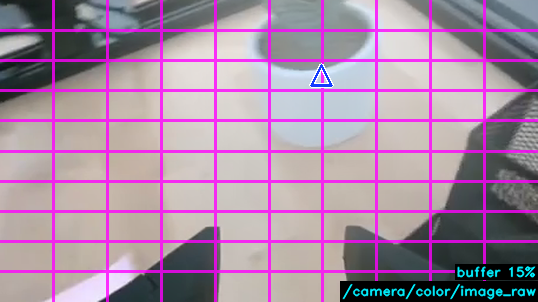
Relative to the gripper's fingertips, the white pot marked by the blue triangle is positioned 4 centimeters right, 3 centimeters up and 16 centimeters forward.
